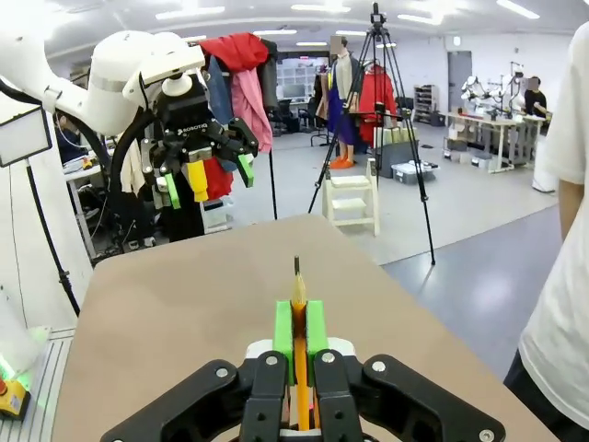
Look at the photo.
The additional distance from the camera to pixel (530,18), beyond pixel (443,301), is 2.1 m.
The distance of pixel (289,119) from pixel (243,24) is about 2.0 m.
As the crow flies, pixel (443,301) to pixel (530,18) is 5.9 m.
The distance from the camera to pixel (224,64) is 1.6 m.
